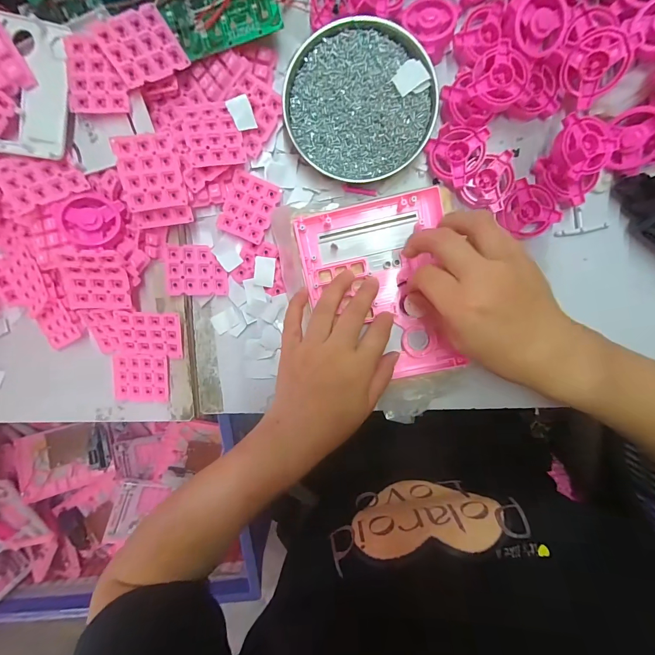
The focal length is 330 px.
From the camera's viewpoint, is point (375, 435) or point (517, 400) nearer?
point (517, 400)

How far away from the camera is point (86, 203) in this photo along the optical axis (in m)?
0.301

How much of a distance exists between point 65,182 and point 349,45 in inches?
11.03

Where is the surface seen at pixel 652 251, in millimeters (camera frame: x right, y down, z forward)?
(318, -75, 326)

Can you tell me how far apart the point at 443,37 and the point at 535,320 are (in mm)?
266

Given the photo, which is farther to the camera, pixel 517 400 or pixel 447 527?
pixel 517 400

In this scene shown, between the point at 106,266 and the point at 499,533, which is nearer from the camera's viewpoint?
the point at 499,533

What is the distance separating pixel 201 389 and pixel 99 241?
0.572 ft

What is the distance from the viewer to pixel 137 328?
0.317 metres

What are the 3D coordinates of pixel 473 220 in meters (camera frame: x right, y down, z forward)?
(0.103, -0.076, 0.232)

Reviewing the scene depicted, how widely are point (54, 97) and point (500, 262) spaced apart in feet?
1.291

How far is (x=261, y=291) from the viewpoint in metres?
0.332

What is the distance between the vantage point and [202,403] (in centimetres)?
36.1

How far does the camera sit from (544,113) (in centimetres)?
31.0

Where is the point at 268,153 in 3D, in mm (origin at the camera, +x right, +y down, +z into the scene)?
(-59, -172, 321)

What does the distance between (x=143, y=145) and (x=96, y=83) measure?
6.6 centimetres

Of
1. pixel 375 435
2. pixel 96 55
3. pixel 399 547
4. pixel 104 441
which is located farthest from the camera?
pixel 104 441

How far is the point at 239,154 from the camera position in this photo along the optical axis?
0.995 feet

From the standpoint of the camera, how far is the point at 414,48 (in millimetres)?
290

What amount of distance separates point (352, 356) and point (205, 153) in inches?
8.87

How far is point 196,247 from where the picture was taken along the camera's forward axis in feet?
1.083

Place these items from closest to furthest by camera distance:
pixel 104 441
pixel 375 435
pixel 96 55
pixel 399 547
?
pixel 399 547 < pixel 96 55 < pixel 375 435 < pixel 104 441

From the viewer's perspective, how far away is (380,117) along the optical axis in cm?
30.7
